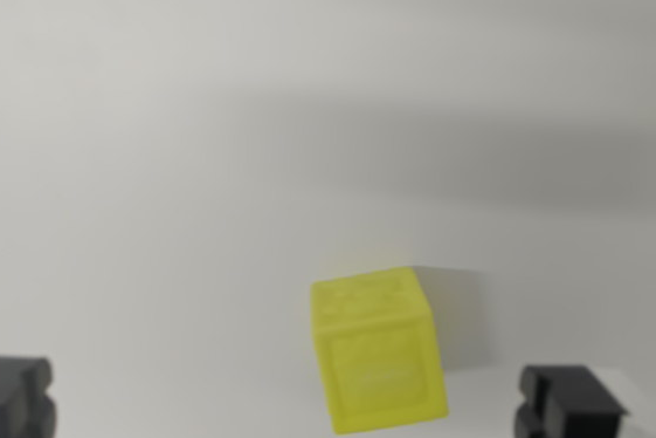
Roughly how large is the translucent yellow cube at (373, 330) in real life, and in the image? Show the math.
Real size ≈ 7.5 cm
Opposite edges: (363, 274), (391, 427)
Size in the image = √((391 - 363)² + (427 - 274)²) = 156 px
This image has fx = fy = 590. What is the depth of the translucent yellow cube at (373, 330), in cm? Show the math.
Depth = focal length · real size / size in the image = 590 · 7.5 / 156 = 28.4 cm
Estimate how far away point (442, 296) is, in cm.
31.2
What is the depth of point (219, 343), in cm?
32.3
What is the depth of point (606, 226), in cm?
30.0
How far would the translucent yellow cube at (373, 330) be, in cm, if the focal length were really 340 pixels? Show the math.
Depth = focal length · real size / size in the image = 340 · 7.5 / 156 = 16.3 cm
